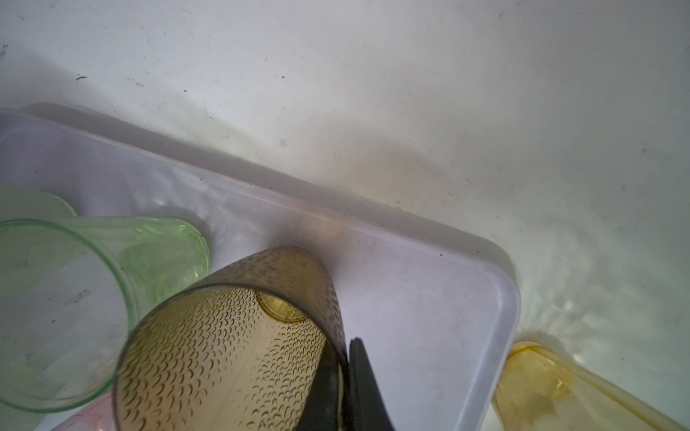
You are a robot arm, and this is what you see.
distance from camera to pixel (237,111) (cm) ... 16.1
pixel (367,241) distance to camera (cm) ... 17.0
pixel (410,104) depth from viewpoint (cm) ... 16.4
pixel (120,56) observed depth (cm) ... 15.6
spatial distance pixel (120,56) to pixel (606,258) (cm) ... 36.4
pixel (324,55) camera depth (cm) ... 15.9
